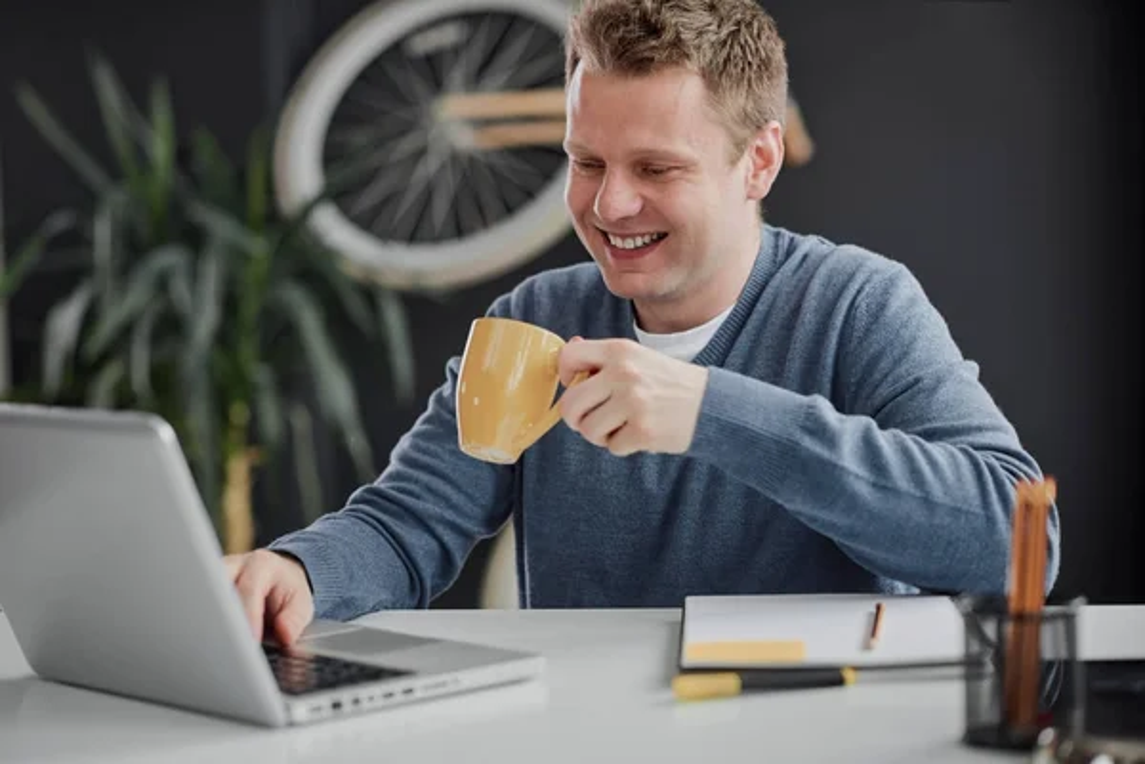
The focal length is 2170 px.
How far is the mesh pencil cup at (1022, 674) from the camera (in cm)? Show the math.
Edge pixels: (1001, 598), (1001, 749)
Actual size across the view: about 7.3 cm
Apparent size = 749 - 598 = 151 px
Distance from the camera = focal length * actual size / apparent size = 2170 * 7.3 / 151 = 104.9 cm
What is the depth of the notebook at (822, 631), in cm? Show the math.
Edge pixels: (680, 631), (965, 631)
Actual size across the view: about 16.7 cm
Apparent size = 965 - 680 = 285 px
Distance from the camera = focal length * actual size / apparent size = 2170 * 16.7 / 285 = 127.2 cm
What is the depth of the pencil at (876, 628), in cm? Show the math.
Edge pixels: (881, 602), (871, 649)
Actual size across the view: about 2.9 cm
Apparent size = sqrt((881 - 871)^2 + (649 - 602)^2) = 48 px
Distance from the camera = focal length * actual size / apparent size = 2170 * 2.9 / 48 = 131.1 cm
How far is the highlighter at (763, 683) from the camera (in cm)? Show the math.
Edge pixels: (671, 687), (855, 681)
Actual size across the view: about 10.0 cm
Apparent size = sqrt((855 - 671)^2 + (687 - 681)^2) = 184 px
Distance from the camera = focal length * actual size / apparent size = 2170 * 10.0 / 184 = 117.9 cm
